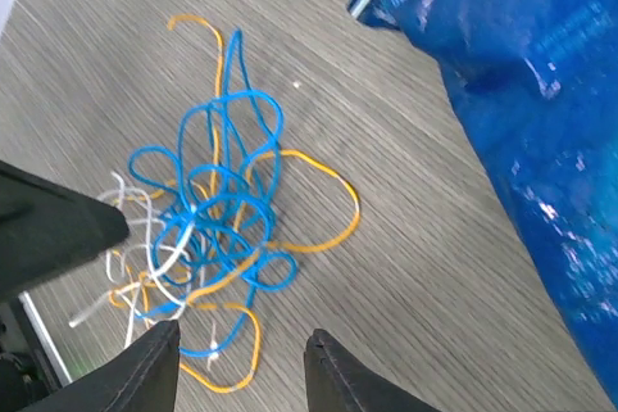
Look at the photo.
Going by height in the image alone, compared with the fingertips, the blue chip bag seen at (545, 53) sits higher.
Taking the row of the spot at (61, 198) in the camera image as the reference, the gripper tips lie below it.
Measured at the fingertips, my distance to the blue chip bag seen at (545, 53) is 4.3 inches.
